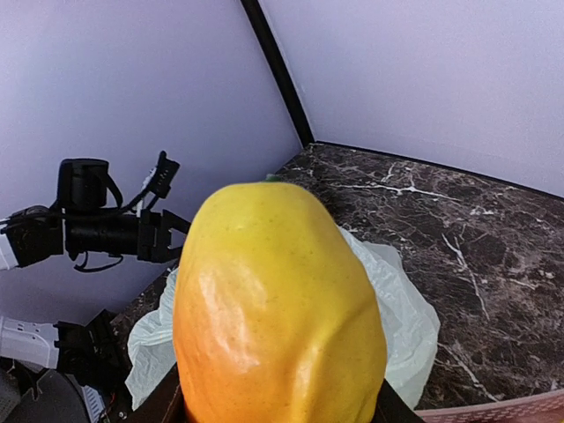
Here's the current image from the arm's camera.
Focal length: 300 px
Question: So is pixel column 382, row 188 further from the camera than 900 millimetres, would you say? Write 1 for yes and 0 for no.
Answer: 0

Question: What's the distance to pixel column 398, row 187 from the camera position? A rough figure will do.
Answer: approximately 567 millimetres

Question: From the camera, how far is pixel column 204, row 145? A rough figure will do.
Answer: approximately 696 millimetres

